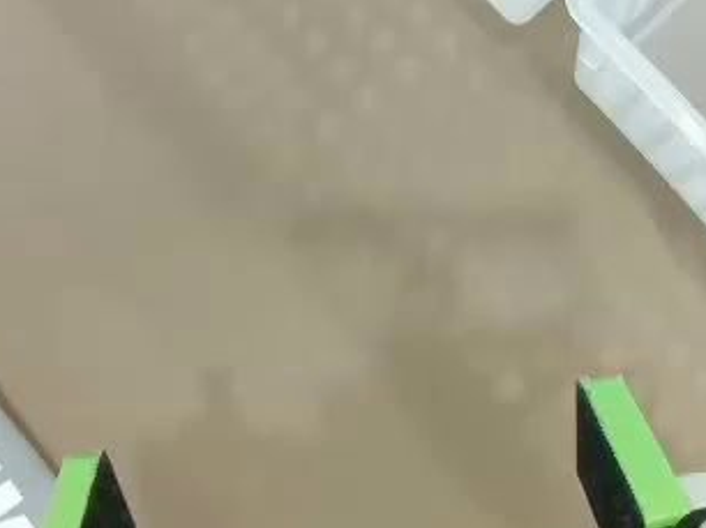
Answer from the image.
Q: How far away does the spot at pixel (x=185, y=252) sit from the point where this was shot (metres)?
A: 0.252 m
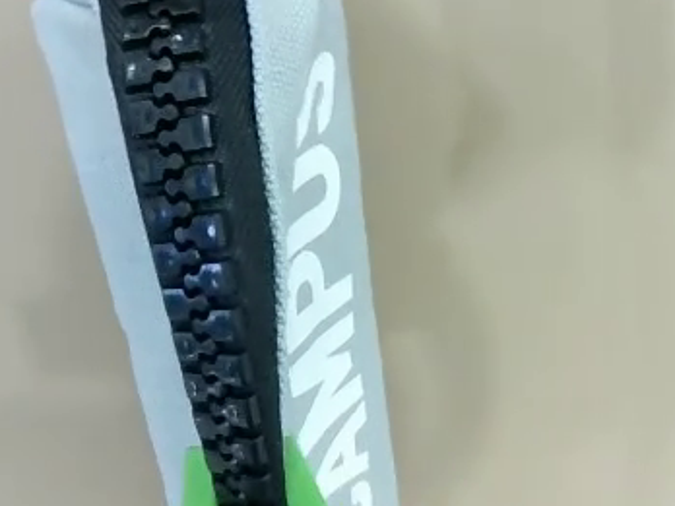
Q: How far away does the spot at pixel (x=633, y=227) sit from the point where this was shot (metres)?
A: 0.224 m
